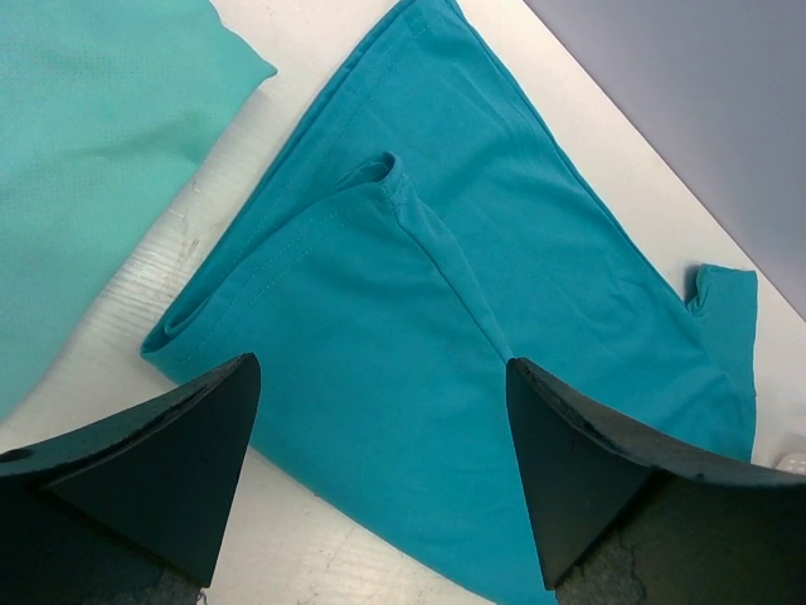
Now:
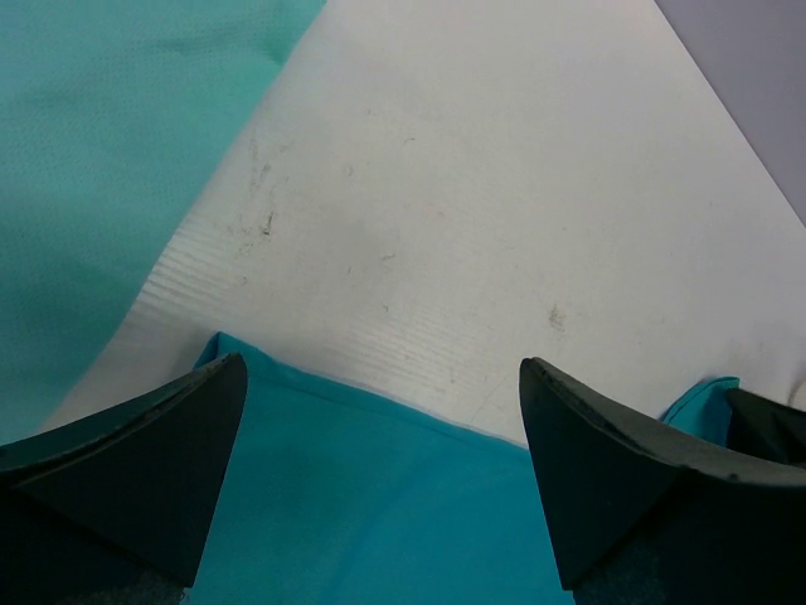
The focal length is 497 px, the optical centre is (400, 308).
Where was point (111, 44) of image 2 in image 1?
[44, 153]
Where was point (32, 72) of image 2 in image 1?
out of view
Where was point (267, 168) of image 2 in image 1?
[196, 242]
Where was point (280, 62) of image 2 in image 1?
[196, 161]
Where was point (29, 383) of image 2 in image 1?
out of view
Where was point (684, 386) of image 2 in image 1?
hidden
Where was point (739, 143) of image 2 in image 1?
[703, 214]
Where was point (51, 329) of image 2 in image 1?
out of view
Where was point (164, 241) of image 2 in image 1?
[84, 306]
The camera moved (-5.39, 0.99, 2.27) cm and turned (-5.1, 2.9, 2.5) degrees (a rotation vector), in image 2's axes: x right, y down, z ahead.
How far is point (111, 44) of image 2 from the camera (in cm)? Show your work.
Same point in image 1: (44, 153)
Lens distortion: small
With the camera's turn undone = (44, 153) rotated by (5.1, -2.9, -2.5) degrees = (-16, 113)
Parallax in x = -16 - 111 = -127 px
Pixels from centre = -16 - 400 = -416 px
Depth = (focal length * move right - pixels from centre * move ahead) / parallax = (497 * (-5.39) - (-416) * 2.27) / (-127) = (-2678.83 - (-944.32)) / (-127) = -1734.51 / (-127) = 13.7 cm
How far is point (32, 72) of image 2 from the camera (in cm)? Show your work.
Same point in image 1: out of view, so can't triangulate
Depth ≈ 12.4 cm
